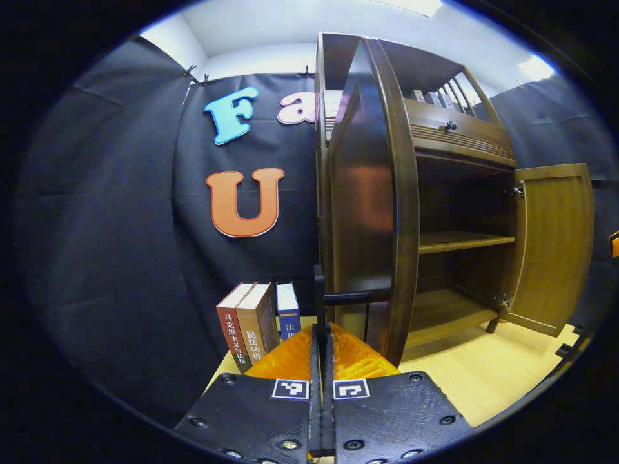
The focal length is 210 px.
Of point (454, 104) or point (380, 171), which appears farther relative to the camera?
point (454, 104)

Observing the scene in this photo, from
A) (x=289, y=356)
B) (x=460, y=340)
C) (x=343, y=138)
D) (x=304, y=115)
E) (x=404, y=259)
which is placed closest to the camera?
(x=289, y=356)

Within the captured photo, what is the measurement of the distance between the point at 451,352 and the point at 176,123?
4.594 feet

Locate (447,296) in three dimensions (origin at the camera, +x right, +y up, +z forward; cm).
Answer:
(52.5, -28.0, 62.5)

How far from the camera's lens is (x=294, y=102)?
2.545 ft

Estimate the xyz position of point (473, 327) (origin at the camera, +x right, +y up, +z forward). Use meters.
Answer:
(0.556, -0.376, 0.467)

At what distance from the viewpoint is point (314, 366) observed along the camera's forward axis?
0.276 ft

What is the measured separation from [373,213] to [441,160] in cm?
34.4

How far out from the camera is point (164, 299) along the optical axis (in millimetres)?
601

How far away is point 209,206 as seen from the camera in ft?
2.506

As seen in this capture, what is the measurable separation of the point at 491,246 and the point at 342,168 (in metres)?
0.598

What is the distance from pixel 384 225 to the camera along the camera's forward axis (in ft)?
0.432

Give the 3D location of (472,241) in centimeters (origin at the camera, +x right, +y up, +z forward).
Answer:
(37.4, -2.3, 36.6)

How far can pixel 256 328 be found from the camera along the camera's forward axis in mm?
353

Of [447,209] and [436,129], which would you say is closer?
[436,129]

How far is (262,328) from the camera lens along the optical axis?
38.2 centimetres

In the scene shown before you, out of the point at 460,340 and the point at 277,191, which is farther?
the point at 277,191

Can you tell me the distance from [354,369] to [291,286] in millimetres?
413

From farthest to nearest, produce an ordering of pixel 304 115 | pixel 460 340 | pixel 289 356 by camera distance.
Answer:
pixel 304 115, pixel 460 340, pixel 289 356

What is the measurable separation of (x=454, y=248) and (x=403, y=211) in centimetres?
33.2

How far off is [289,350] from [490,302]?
707 mm

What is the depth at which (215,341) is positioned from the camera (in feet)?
2.631

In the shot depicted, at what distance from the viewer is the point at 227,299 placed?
38.4 cm
